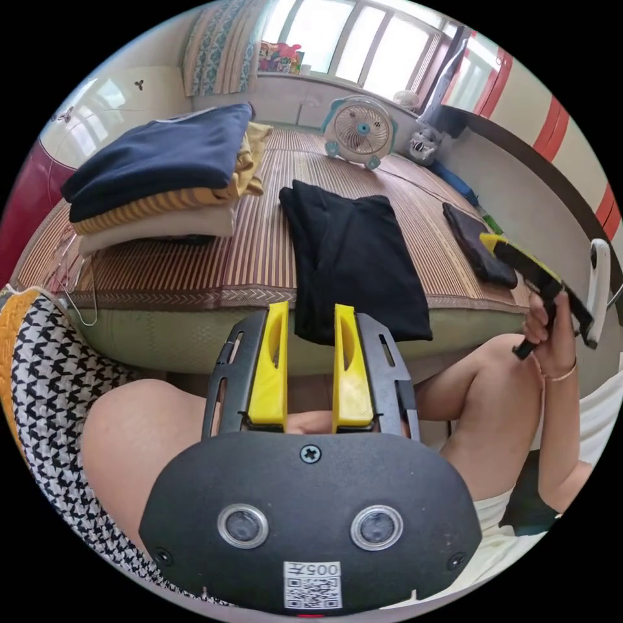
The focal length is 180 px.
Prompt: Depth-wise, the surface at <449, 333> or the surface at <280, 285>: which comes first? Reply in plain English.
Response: The surface at <280, 285> is nearer the lens.

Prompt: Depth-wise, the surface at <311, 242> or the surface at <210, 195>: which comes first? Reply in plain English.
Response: The surface at <210, 195> is nearer the lens.

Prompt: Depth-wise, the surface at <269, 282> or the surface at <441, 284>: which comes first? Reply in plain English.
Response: The surface at <269, 282> is nearer the lens.

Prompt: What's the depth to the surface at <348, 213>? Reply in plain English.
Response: Close to 15.7 in.

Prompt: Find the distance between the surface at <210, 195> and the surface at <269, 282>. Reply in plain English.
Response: ~6.3 in

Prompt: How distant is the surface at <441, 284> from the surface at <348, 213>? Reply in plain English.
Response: 11.8 in

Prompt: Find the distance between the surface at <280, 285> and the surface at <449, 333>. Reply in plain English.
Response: approx 17.1 in

